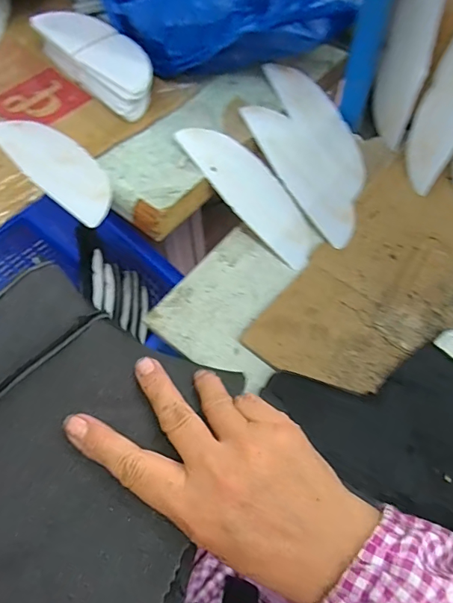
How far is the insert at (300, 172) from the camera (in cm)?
55.5
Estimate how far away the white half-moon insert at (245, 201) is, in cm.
53.7
